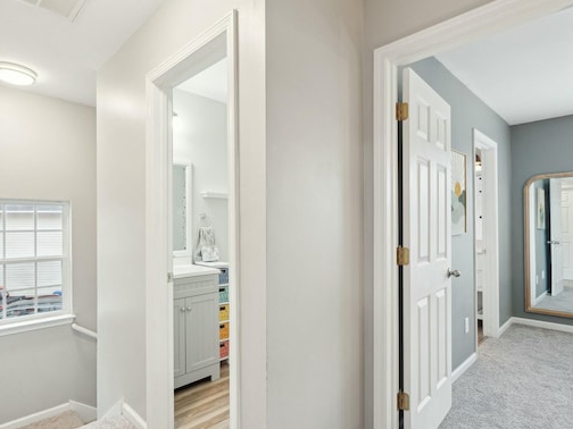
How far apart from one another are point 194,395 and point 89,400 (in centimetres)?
154

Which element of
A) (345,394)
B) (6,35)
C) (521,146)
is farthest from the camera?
(521,146)

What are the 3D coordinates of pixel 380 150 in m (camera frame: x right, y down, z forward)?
(0.47, -0.32, 1.71)

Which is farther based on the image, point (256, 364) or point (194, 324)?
point (194, 324)

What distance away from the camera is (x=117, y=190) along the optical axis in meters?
2.34

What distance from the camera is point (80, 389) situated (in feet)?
10.8

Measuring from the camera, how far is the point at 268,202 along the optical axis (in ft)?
4.34

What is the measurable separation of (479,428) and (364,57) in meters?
2.36

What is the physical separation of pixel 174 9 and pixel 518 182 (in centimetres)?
445

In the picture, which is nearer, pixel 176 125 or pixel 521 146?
pixel 176 125

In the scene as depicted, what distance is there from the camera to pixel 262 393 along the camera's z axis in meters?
1.30

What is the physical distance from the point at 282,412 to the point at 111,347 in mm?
1628

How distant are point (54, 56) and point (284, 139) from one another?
7.23ft

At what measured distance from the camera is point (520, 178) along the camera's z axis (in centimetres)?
440

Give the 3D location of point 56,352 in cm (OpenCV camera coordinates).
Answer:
(-224, 134, 318)

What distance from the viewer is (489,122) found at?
378 cm

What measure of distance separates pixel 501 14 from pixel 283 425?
1867 millimetres

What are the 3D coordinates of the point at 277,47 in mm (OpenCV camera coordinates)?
(-36, -671, 1367)

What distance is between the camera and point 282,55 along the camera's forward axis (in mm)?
1384

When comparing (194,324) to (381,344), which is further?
(194,324)

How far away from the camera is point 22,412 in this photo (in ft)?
9.65

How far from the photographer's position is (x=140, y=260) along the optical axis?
82.4 inches

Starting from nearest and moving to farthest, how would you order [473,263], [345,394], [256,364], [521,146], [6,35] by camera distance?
[256,364] < [345,394] < [6,35] < [473,263] < [521,146]
